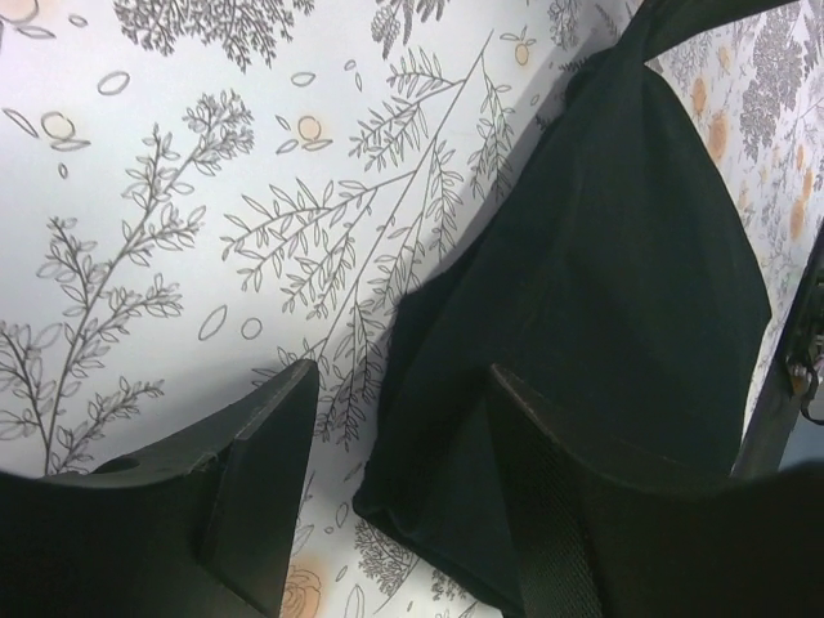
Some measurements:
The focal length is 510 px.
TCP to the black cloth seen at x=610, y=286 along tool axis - 3.1 in.
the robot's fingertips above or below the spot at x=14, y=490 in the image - Above.
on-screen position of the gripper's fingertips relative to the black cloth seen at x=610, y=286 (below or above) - Below.
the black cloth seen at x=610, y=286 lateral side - Right.
